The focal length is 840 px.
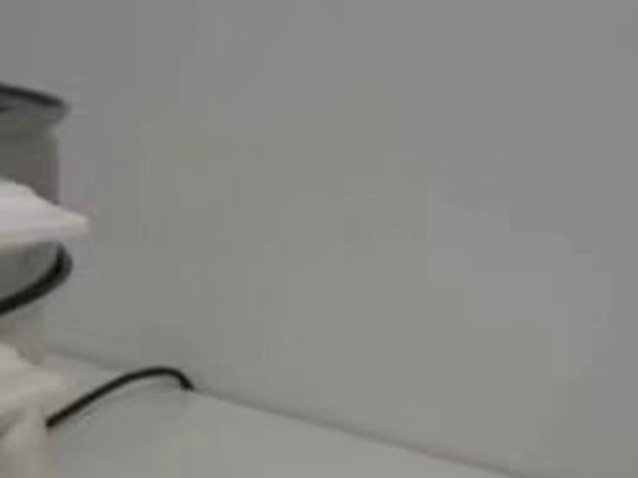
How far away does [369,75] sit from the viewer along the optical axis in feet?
1.882

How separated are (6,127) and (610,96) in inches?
12.78

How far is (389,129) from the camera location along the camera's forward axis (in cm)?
57.0

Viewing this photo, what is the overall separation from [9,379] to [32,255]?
65 mm

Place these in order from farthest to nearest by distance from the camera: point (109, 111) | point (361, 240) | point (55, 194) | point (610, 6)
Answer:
point (109, 111)
point (361, 240)
point (610, 6)
point (55, 194)

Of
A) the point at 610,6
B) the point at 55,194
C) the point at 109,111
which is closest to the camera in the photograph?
the point at 55,194

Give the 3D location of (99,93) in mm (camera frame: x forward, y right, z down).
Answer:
(687, -155, -105)

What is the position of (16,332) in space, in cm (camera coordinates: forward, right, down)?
(35.4, -11.2, 3.7)

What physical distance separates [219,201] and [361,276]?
12.2 cm

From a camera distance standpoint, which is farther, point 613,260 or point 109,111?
point 109,111

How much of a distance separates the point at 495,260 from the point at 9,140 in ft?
0.994

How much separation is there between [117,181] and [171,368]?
0.147 m

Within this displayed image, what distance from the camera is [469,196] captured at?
1.788ft

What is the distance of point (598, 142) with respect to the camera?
49.8 cm

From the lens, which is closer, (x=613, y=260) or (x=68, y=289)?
(x=613, y=260)

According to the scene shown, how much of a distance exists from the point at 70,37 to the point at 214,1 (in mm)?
129

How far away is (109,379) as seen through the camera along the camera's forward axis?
68.6 centimetres

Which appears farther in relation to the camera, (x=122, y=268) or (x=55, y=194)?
(x=122, y=268)

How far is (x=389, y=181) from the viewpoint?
57.3cm

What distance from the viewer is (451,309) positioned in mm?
560

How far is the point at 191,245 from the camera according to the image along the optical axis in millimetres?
661

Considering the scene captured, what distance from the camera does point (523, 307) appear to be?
21.03 inches

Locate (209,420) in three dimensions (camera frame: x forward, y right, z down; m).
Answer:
(0.626, -0.075, 0.130)
